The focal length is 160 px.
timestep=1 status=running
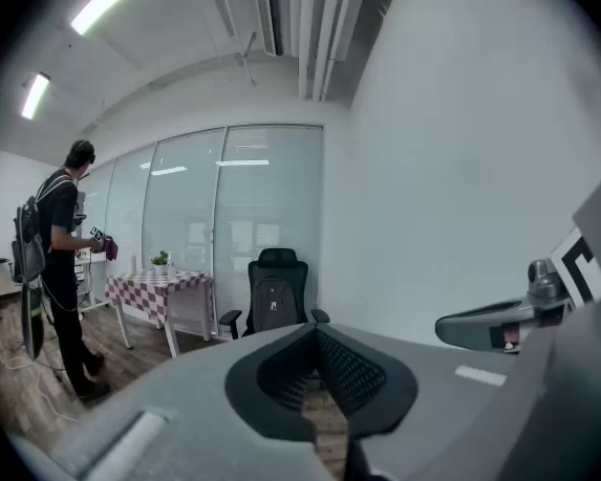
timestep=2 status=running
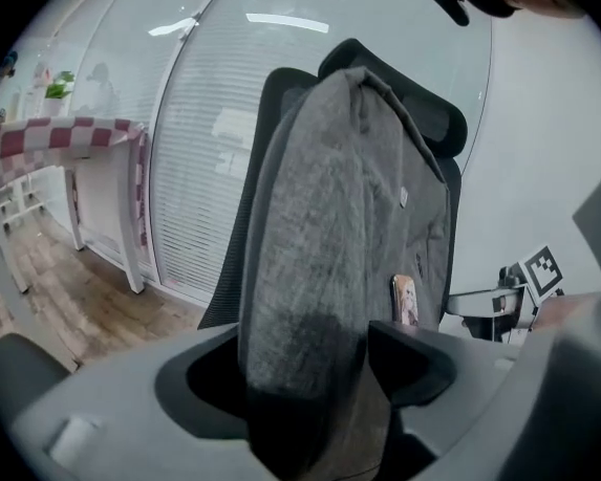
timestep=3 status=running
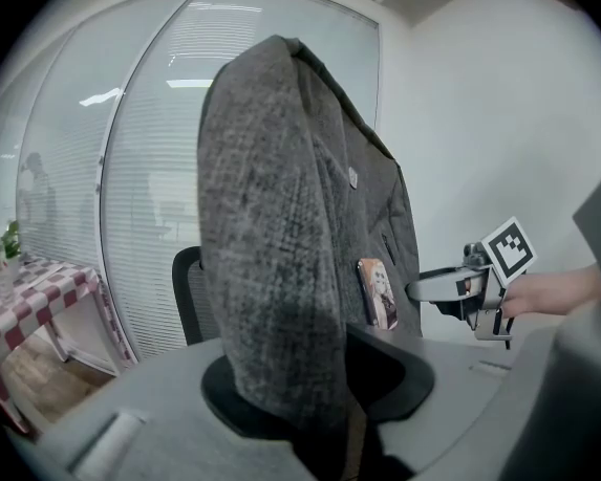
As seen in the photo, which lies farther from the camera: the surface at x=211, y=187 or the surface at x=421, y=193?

surface at x=421, y=193

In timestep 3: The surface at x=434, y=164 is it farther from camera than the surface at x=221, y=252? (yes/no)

Yes

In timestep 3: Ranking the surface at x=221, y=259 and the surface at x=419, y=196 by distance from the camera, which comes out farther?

surface at x=419, y=196

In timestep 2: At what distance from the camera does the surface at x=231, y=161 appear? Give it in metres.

0.45

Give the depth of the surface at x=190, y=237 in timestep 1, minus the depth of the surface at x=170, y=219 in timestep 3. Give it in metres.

1.11

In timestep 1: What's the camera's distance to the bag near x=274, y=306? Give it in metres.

1.17

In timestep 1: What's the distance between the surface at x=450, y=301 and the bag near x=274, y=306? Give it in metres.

1.11

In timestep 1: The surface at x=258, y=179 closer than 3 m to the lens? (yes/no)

Yes

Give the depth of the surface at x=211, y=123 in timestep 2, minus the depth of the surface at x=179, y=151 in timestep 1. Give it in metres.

-1.21

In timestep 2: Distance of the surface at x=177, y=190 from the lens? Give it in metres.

0.49

